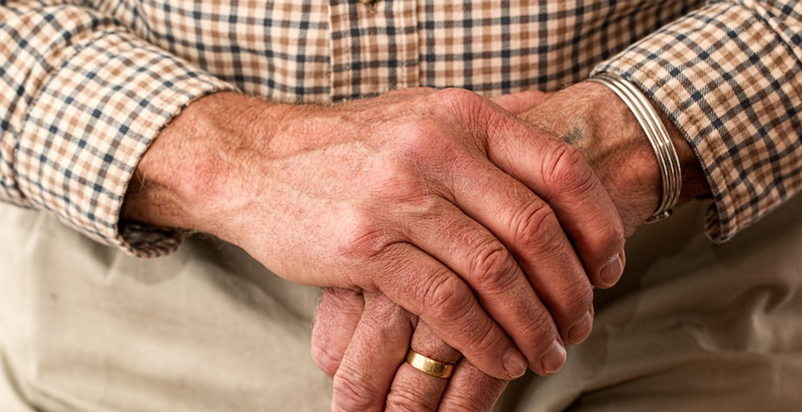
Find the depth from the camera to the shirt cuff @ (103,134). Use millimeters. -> 588 millimeters.
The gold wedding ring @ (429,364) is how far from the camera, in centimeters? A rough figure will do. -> 55 centimeters.
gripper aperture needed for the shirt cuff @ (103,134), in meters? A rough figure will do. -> 0.06 meters.
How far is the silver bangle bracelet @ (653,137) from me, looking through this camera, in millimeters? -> 567 millimeters.
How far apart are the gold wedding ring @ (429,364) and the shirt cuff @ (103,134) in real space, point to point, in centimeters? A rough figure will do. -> 19 centimeters.
